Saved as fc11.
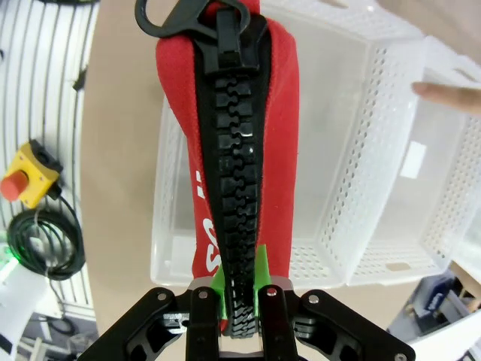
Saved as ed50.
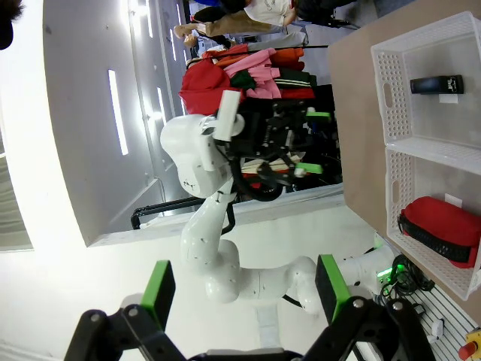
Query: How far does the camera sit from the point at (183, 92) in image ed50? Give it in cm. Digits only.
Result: 172.4
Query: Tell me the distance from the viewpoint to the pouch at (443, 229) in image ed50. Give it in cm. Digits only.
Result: 35.6
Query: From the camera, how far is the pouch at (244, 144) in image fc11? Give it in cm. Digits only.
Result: 9.1
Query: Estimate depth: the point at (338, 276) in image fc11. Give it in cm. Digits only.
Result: 29.0
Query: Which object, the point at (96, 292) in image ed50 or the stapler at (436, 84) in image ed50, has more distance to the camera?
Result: point at (96, 292) in image ed50
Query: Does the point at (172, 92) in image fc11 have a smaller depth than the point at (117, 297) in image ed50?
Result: Yes.
